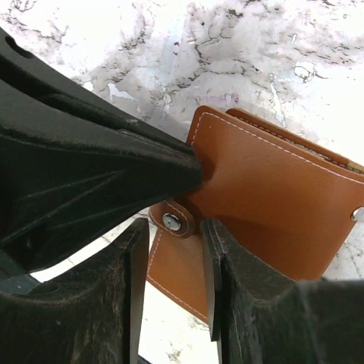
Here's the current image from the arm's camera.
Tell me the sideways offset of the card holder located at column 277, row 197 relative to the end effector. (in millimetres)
right: 43

